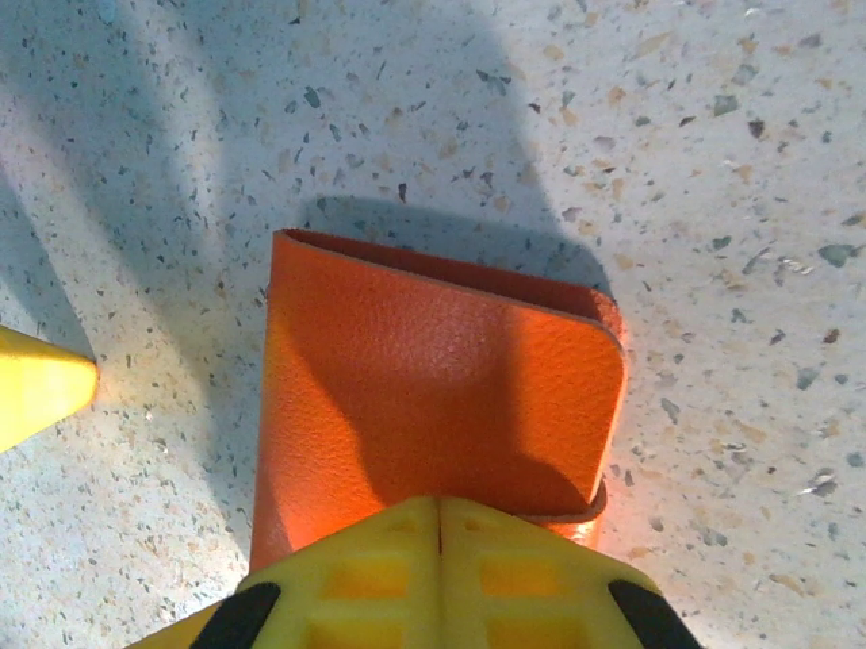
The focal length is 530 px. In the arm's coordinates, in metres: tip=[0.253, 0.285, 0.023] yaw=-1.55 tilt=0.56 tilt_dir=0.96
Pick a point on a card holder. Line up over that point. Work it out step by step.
Card holder: at (433, 392)
Where the gripper would land: (478, 491)
Error right in the image ≈ -0.003 m
Error up in the image ≈ 0.024 m
Image right, in the arm's axes = (cos(yaw), sin(yaw)) = (cos(-1.55), sin(-1.55)) = (0.021, -1.000)
Image up, in the arm's axes = (-sin(yaw), cos(yaw)) = (1.000, 0.021)
Move = error right * image right + error up * image up = -0.003 * (0.021, -1.000) + 0.024 * (1.000, 0.021) = (0.024, 0.004) m
Target = tip + move = (0.253, 0.285) + (0.024, 0.004) = (0.277, 0.289) m
Length of the move = sqrt(0.024^2 + 0.004^2) = 0.024 m
Lined up before moving (within 0.02 m)? 0.024 >= 0.02, so no
